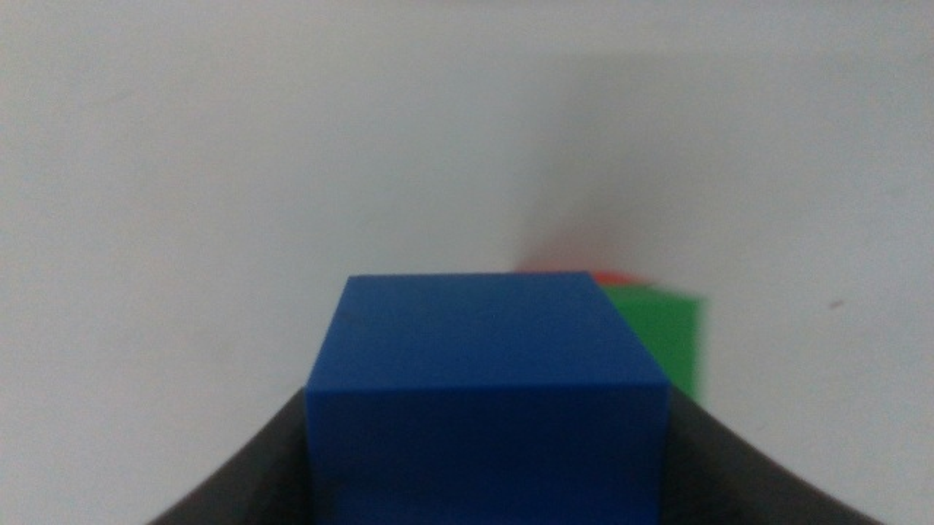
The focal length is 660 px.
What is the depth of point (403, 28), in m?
0.294
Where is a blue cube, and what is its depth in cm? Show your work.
Position in the image: (488, 387)
Edges: (307, 398), (667, 398)
Size in pixels = 667 − 307 = 360 px
Real size ≈ 5.5 cm
Depth = focal length × real size ÷ size in pixels = 660 × 5.5 ÷ 360 = 10.1 cm
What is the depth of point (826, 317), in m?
0.322
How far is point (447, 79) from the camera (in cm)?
29.7
